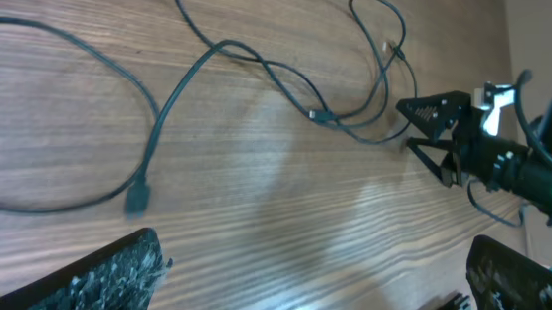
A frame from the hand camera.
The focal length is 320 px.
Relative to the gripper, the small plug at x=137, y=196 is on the left.
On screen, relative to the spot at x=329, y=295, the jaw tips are higher.
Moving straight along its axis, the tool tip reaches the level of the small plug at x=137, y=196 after 5 in.
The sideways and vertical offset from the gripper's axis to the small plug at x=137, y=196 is 5 in left and 3 in down.
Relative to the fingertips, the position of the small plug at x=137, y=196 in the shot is higher.
